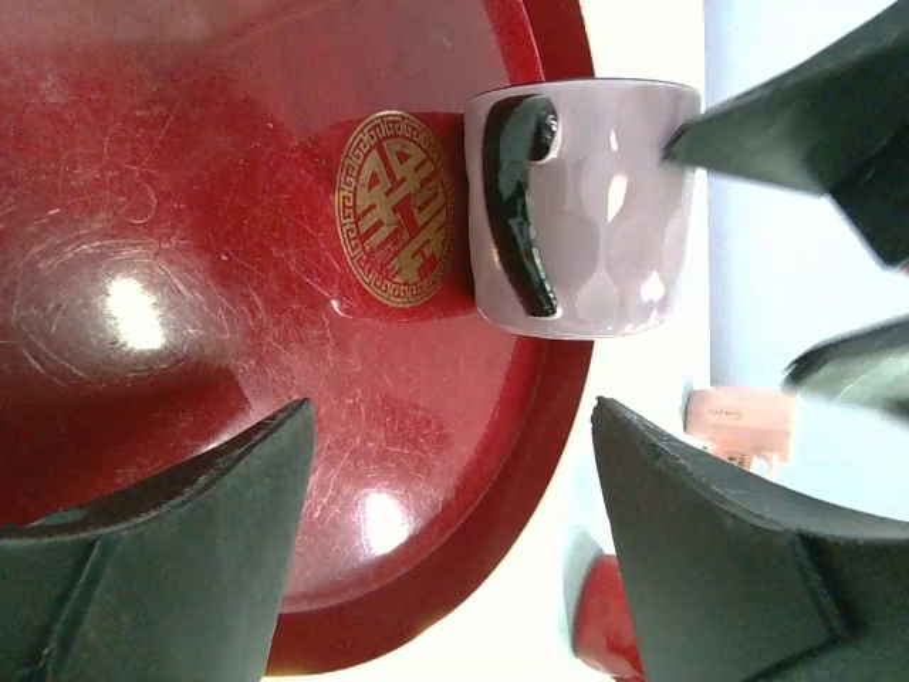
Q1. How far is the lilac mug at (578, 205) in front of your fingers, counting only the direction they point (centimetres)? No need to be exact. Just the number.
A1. 6

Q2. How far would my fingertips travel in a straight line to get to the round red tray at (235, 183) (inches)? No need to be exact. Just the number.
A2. 3

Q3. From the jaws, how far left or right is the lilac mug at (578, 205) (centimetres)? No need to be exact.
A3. right: 4

